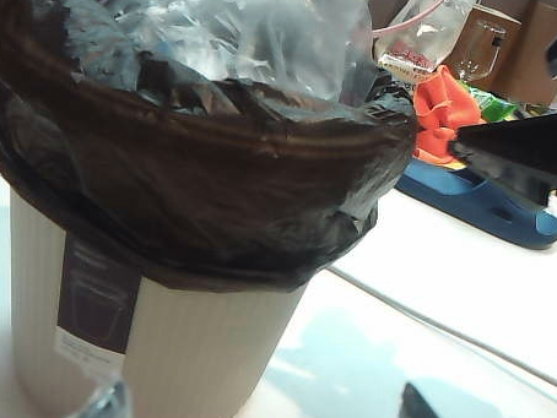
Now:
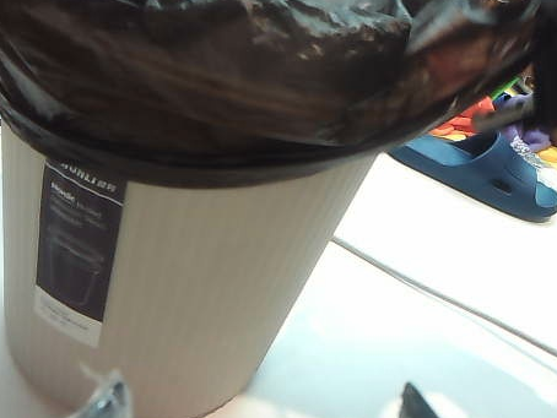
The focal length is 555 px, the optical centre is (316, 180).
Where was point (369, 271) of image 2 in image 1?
[369, 302]
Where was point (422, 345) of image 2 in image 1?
[422, 376]
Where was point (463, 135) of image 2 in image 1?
[462, 164]
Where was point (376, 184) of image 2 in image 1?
hidden
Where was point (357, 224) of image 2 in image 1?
[358, 255]
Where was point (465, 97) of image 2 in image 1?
moved
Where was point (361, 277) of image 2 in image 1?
[361, 308]
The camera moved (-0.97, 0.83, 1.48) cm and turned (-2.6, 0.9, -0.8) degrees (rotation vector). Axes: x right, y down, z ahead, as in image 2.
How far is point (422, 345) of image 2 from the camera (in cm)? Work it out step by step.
Same point in image 1: (422, 376)
Lens distortion: small
With the camera's turn undone = (422, 376) rotated by (2.6, -0.9, 0.8) degrees = (409, 349)
Parallax in x = 409 - 422 = -13 px
Pixels from centre = 409 - 316 = 93 px
Depth = (focal length · move right - pixels from centre · move ahead) / parallax = (555 · (-0.97) - 93 · 1.48) / (-13) = (-538.35 - 137.64) / (-13) = -675.99 / (-13) = 52.0 cm
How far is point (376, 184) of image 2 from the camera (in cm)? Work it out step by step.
Same point in image 1: hidden, so can't triangulate
Depth by eye ≈ 74.7 cm
